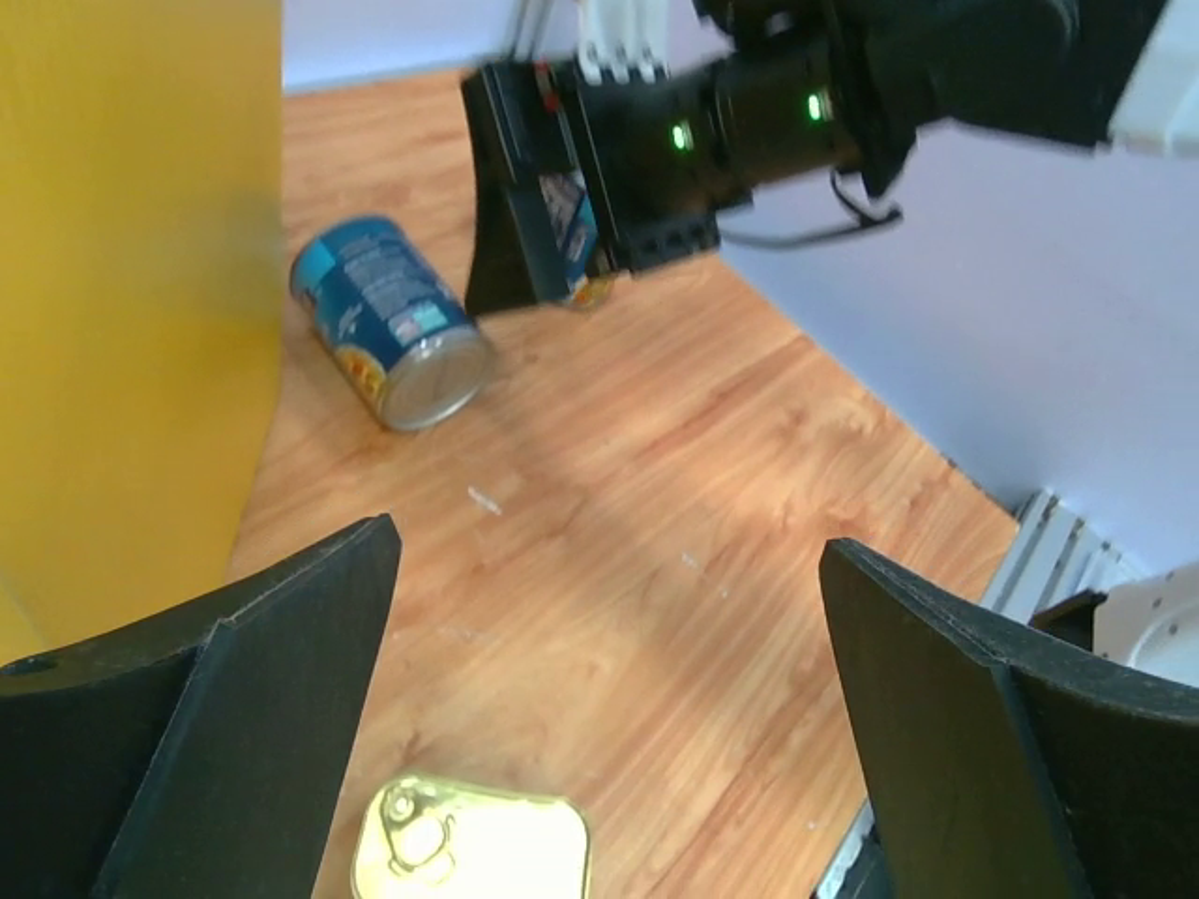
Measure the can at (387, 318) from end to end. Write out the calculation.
Real size ≈ 13.6 cm
Opposite edges: (322, 232), (456, 410)
Size in pixels = √((456 − 322)² + (410 − 232)²) = 223 px
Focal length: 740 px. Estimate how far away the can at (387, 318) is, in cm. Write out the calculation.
Depth = focal length × real size ÷ size in pixels = 740 × 13.6 ÷ 223 = 45.1 cm
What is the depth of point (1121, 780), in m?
0.061
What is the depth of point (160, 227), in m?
0.197
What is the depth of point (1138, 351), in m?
0.589
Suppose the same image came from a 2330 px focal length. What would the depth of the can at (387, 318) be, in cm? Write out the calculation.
Depth = focal length × real size ÷ size in pixels = 2330 × 13.6 ÷ 223 = 142.1 cm
